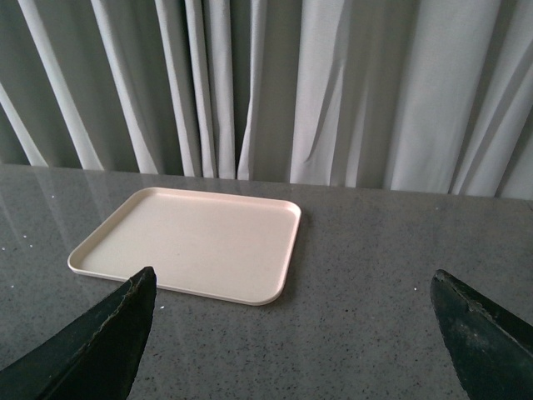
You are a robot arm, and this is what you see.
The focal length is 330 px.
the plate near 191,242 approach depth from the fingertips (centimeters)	33
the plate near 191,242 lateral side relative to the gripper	left
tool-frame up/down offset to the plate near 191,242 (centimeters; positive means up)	-23
